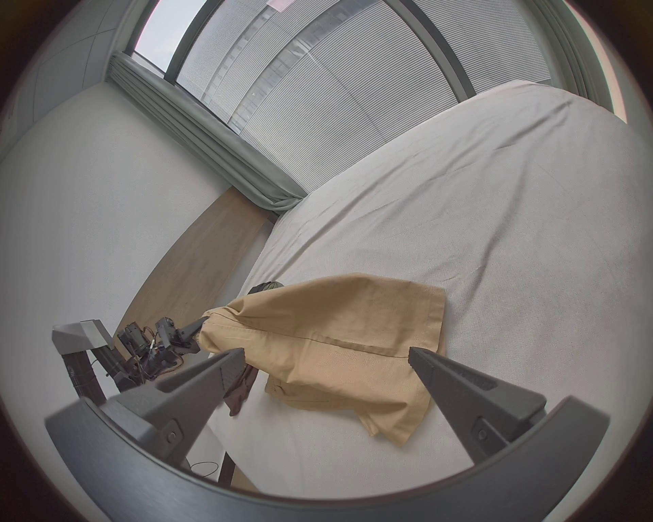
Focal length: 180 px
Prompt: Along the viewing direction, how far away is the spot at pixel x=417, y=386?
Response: 6.3 inches

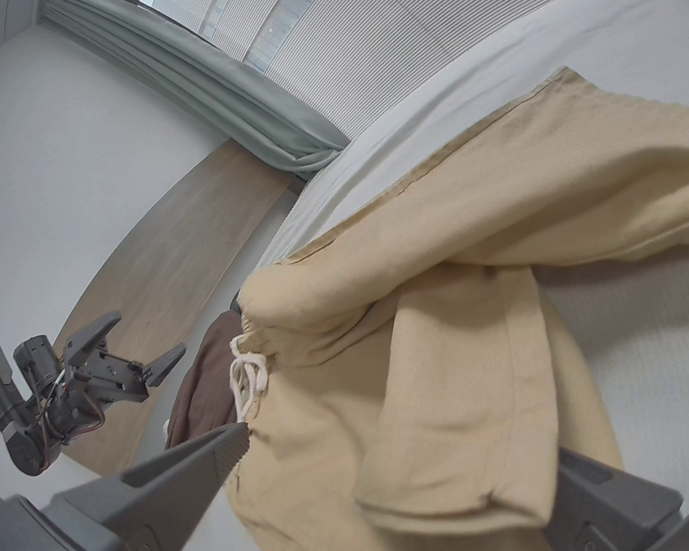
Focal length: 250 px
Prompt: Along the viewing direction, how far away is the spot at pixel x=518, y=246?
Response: 3.1 inches

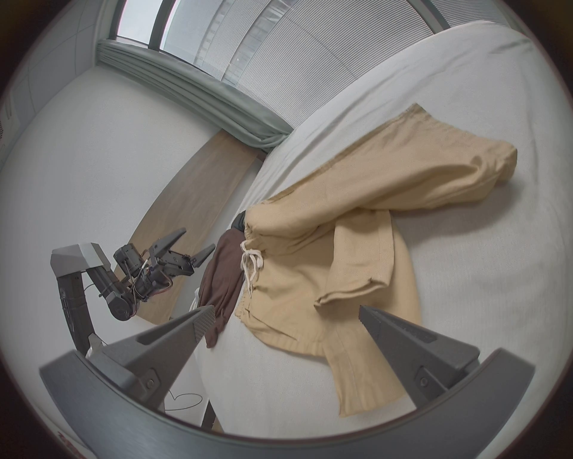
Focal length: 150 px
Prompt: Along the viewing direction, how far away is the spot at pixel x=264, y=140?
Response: 44.1 inches

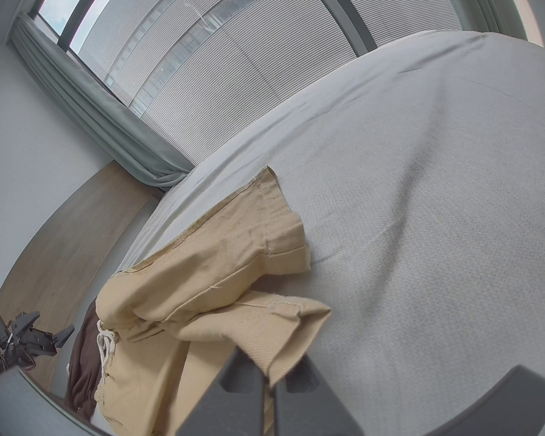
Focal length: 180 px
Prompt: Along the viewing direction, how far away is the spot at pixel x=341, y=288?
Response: 3.9 inches

